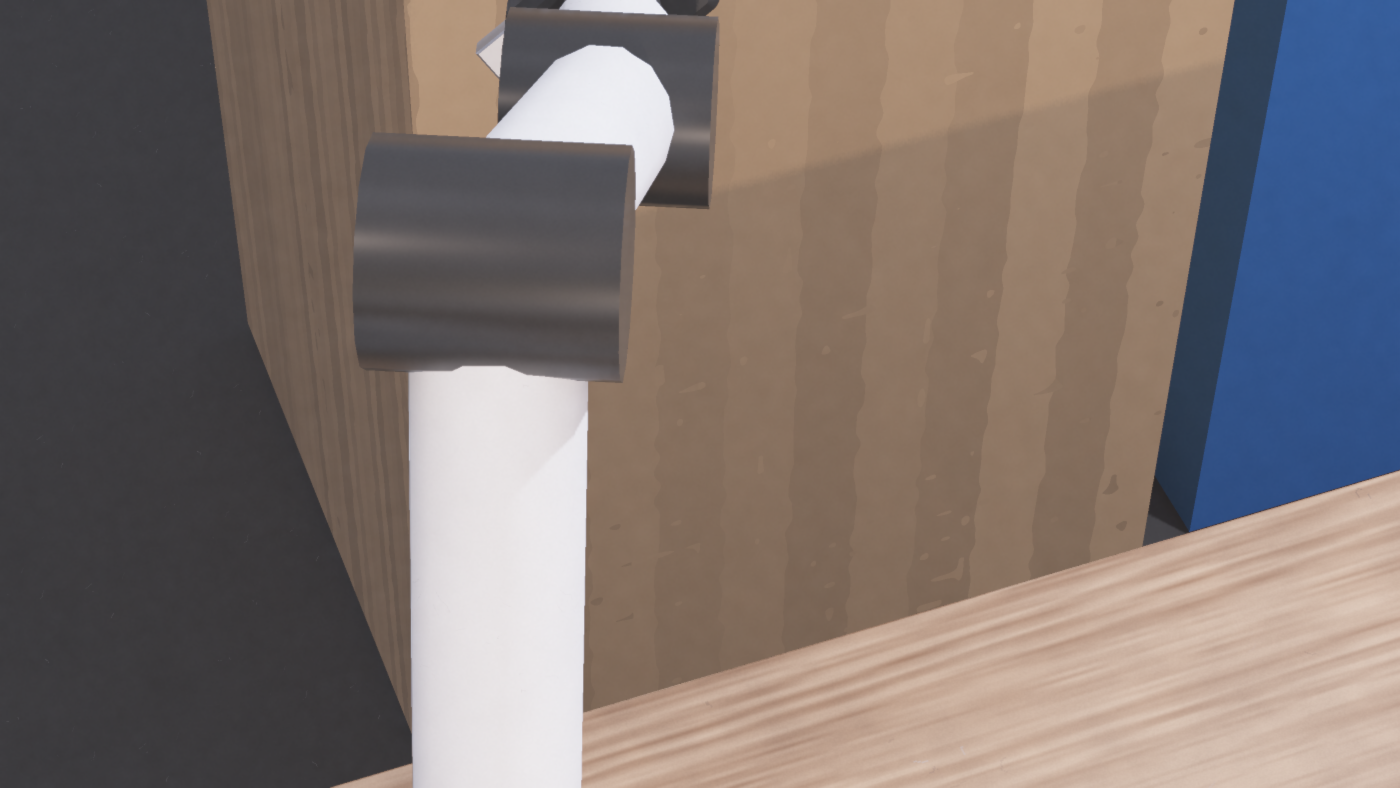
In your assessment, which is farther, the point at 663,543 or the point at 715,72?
the point at 663,543

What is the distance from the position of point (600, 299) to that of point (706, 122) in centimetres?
26.1

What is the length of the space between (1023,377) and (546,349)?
123.0 centimetres

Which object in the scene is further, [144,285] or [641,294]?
[144,285]

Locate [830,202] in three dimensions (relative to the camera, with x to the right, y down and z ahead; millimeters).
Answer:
(77, -114, 2003)

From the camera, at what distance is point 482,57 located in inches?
56.18

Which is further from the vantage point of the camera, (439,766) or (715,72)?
(715,72)

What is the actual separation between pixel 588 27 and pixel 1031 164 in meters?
0.84

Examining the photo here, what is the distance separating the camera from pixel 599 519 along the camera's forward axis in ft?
7.01

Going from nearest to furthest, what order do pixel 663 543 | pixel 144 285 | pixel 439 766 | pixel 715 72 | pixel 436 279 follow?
pixel 436 279
pixel 439 766
pixel 715 72
pixel 663 543
pixel 144 285

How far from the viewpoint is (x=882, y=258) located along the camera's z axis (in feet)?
6.75

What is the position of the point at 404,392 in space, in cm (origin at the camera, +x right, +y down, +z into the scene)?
(-18.2, -0.1, 208.4)

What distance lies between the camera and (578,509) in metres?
1.04

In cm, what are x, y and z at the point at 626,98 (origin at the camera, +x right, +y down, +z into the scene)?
(-2.5, -10.2, 116.4)

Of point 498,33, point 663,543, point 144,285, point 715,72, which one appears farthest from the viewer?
point 144,285

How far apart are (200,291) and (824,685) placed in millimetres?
1470

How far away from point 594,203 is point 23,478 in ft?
5.57

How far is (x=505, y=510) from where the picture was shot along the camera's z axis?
1.02 meters

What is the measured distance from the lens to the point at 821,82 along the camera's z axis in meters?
1.93

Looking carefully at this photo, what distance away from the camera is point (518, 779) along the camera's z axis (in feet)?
3.50

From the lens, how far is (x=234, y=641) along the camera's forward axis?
249.6cm

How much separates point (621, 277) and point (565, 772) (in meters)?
0.18

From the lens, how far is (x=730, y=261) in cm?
200.8
